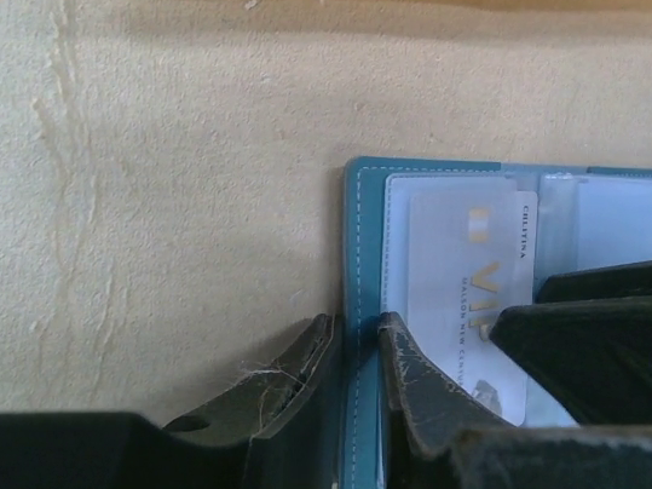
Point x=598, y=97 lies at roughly 18 centimeters from the camera.
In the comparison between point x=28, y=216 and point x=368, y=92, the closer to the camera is point x=28, y=216.
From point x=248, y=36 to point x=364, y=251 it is 6 centimeters.
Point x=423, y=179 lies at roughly 15 centimeters from the camera.
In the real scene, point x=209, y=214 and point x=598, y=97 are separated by 15 centimeters, point to point.
